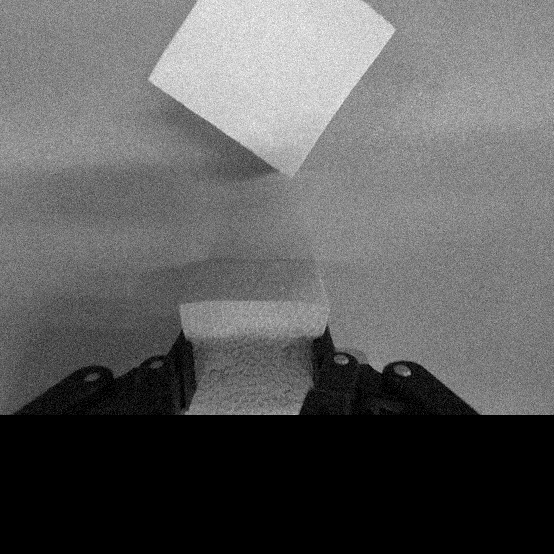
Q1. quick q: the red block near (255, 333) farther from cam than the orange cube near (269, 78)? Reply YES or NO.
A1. YES.

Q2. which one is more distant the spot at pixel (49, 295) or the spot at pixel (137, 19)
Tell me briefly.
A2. The farther one is the spot at pixel (49, 295).

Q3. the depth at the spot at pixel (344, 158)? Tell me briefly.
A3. Somewhere near 17.5 cm.

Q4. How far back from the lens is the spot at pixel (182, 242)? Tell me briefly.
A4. The depth is 18.1 cm.

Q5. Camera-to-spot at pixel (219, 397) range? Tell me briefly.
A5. Depth: 13.3 cm.

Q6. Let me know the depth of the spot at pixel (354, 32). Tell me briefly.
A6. It's 10.9 cm away.

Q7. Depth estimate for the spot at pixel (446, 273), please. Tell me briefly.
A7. Close to 18.5 cm.

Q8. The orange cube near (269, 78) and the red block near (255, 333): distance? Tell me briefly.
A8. Looks like 9.5 cm.

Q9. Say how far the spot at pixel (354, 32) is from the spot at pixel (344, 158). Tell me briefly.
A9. The distance is about 7.4 cm.

